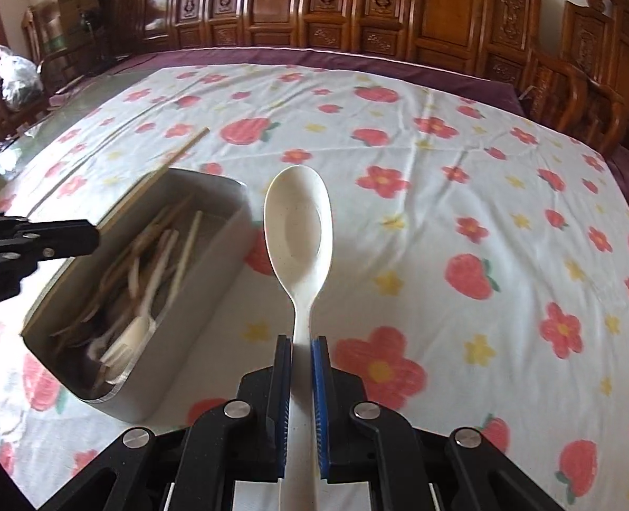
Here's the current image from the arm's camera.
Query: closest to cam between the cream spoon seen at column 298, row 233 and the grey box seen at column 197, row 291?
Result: Pretty sure it's the cream spoon.
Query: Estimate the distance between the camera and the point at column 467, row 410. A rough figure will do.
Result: Depth: 19 centimetres.
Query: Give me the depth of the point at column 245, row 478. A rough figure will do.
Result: 6 centimetres from the camera.
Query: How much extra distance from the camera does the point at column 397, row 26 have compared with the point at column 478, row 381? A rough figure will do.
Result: 76 centimetres more distance.
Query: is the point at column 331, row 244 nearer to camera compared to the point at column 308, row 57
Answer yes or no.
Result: yes
